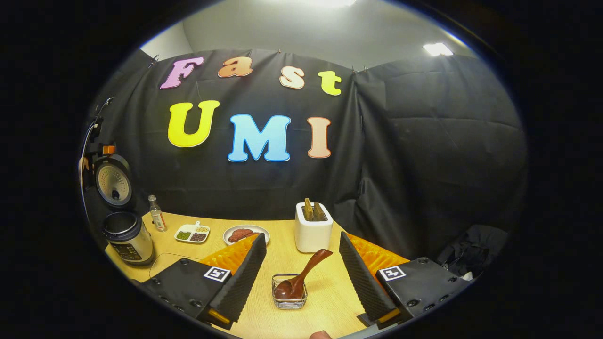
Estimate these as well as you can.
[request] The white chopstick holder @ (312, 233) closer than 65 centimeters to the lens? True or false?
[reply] True
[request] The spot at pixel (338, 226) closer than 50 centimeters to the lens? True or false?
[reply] False
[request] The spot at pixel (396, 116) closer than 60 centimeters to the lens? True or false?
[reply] False
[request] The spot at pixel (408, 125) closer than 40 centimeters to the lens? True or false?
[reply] False
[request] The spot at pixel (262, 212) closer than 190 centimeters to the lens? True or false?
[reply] True
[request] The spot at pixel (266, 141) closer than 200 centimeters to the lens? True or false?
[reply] True
